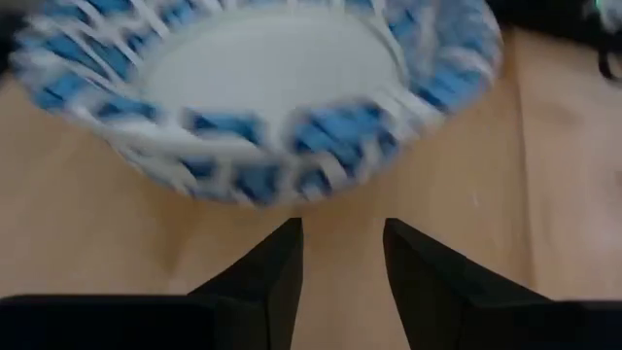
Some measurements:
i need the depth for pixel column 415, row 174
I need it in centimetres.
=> Around 19.5 cm.
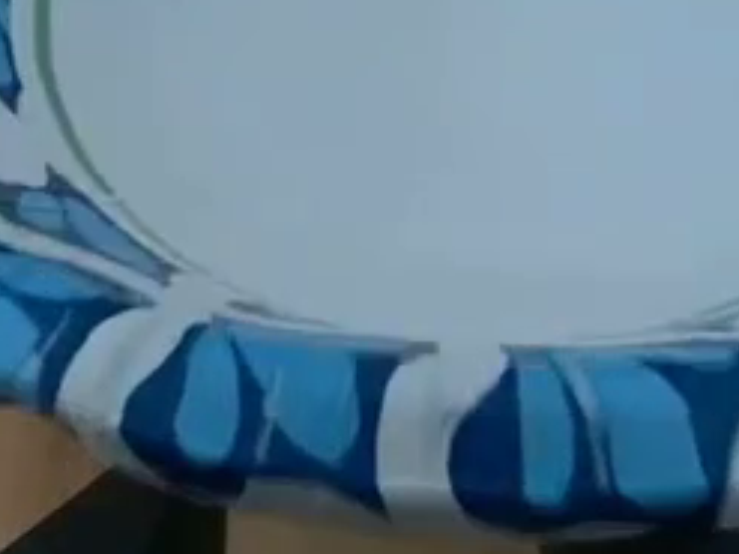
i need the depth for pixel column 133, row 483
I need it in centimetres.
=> Around 8.1 cm.
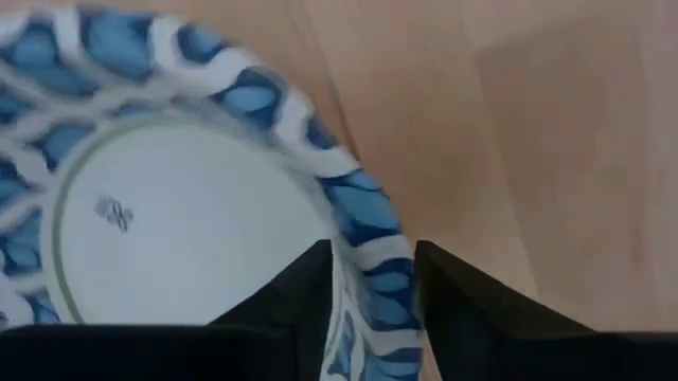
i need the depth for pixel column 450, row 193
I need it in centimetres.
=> Around 12.3 cm.
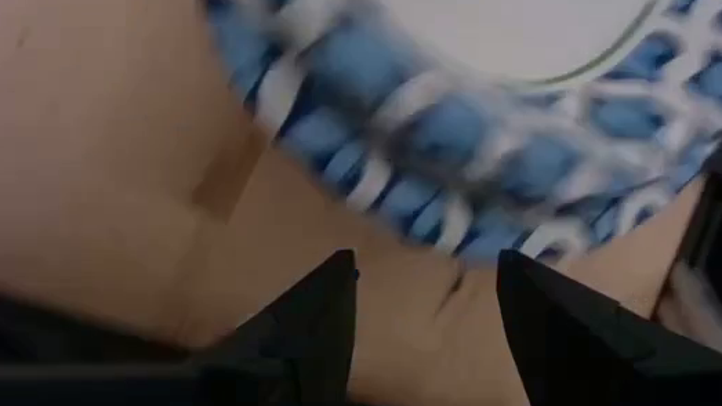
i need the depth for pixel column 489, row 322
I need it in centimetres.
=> Around 19.3 cm.
